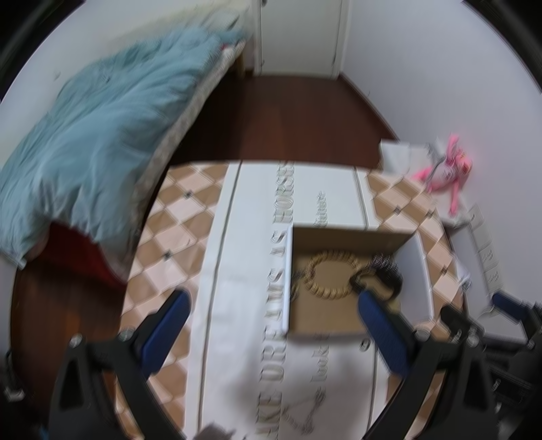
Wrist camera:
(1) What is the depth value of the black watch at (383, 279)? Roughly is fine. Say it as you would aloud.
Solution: two hundred fifty-nine millimetres
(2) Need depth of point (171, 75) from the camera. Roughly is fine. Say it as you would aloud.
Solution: four hundred fifty-three millimetres
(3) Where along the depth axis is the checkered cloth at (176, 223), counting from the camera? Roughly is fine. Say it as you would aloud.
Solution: three hundred eighteen millimetres
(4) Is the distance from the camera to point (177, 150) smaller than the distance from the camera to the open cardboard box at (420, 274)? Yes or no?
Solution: no
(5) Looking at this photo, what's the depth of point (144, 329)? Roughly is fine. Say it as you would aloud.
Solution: sixty-eight millimetres
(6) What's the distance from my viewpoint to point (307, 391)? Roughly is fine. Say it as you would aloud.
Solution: one hundred ninety-seven millimetres
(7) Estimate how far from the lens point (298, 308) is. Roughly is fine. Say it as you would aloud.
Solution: two hundred fifty-three millimetres
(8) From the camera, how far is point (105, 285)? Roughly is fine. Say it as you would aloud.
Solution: six hundred sixty-seven millimetres
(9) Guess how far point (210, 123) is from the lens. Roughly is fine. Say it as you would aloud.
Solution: one thousand two hundred forty-four millimetres
